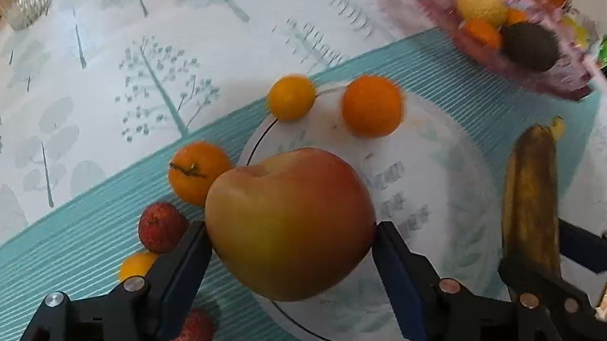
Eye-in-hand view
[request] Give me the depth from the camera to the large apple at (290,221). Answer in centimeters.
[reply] 9.0 cm
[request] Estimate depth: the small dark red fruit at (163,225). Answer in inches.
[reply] 5.9 in
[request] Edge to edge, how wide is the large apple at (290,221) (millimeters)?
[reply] 60 mm
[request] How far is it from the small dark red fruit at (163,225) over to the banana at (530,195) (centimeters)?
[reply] 19.3 cm
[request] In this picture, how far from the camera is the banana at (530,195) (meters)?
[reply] 0.105 m
